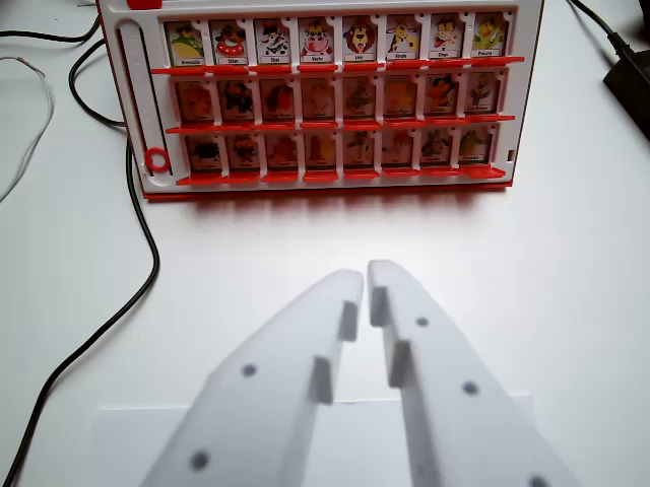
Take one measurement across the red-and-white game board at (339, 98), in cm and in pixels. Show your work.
Real span ~ 30.6 cm
Edge pixels: (120, 98), (525, 98)
Apparent span = 525 - 120 = 405 px
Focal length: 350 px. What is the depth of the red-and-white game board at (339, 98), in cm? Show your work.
Distance = focal length * real span / apparent span = 350 * 30.6 / 405 = 26.4 cm
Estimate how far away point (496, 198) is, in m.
0.300
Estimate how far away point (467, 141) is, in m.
0.287
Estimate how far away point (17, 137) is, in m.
0.326
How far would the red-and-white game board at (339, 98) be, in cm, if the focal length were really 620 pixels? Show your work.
Distance = focal length * real span / apparent span = 620 * 30.6 / 405 = 46.8 cm
